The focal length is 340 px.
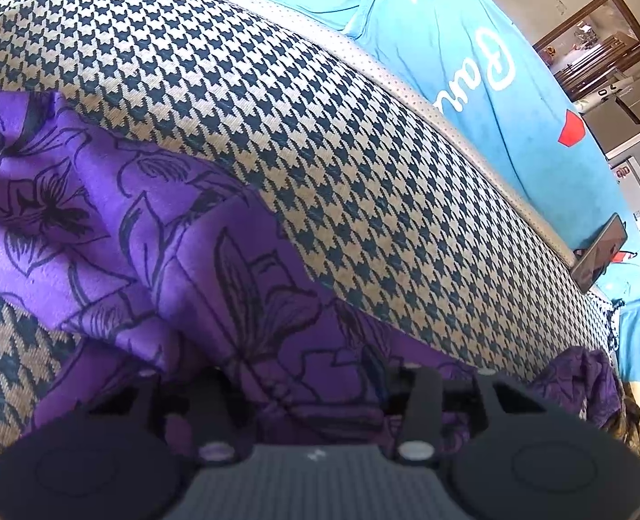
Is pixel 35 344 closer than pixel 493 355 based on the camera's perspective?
Yes

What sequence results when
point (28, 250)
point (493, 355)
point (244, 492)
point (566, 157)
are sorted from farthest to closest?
1. point (566, 157)
2. point (493, 355)
3. point (28, 250)
4. point (244, 492)

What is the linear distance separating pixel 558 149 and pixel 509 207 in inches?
5.07

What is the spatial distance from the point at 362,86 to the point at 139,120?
23.5cm

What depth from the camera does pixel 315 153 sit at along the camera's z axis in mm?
256

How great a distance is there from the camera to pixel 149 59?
208 millimetres

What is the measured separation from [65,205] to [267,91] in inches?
7.24

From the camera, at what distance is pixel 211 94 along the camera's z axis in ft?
0.74

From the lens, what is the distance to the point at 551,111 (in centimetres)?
35.6

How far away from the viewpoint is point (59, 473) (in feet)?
0.14

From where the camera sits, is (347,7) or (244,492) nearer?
(244,492)

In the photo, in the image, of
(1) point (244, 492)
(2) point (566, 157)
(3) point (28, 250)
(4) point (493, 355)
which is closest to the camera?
(1) point (244, 492)

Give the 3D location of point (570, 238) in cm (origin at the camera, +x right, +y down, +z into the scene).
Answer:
(45.5, -4.3, 49.0)

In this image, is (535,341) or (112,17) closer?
(112,17)

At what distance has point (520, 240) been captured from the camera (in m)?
0.40

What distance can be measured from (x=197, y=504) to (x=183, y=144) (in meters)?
0.21

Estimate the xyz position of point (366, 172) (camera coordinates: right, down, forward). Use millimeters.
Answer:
(40, -75, 278)

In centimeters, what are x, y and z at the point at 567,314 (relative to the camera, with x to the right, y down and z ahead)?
(39.4, 8.2, 42.4)

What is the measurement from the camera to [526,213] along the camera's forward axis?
43.6 centimetres

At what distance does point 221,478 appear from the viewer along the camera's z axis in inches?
1.97

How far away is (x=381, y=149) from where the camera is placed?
299 millimetres

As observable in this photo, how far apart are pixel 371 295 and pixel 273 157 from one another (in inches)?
4.83

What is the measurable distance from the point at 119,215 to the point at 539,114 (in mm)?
491
